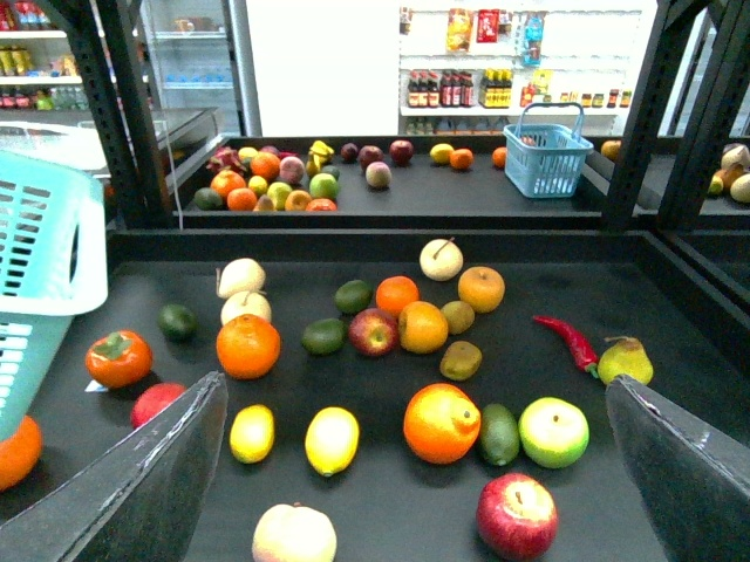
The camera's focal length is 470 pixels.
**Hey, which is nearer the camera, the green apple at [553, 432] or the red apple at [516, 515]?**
The red apple.

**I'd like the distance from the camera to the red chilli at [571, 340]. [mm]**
Around 774 mm.

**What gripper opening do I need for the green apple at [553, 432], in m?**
Around 0.083 m.

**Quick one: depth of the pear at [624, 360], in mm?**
Around 682 mm.

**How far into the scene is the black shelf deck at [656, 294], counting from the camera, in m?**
Around 0.923 m.

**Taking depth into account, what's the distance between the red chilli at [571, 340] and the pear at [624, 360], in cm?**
Around 10.2 cm.

